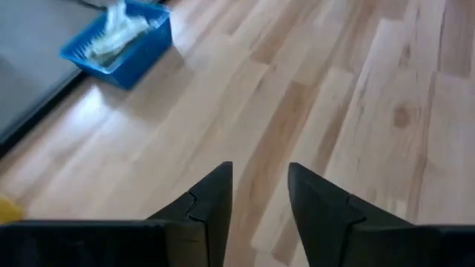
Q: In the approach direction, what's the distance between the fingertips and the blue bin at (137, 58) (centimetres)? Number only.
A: 28.7
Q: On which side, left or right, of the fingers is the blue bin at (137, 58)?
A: left
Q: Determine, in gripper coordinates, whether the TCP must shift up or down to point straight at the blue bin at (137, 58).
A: up
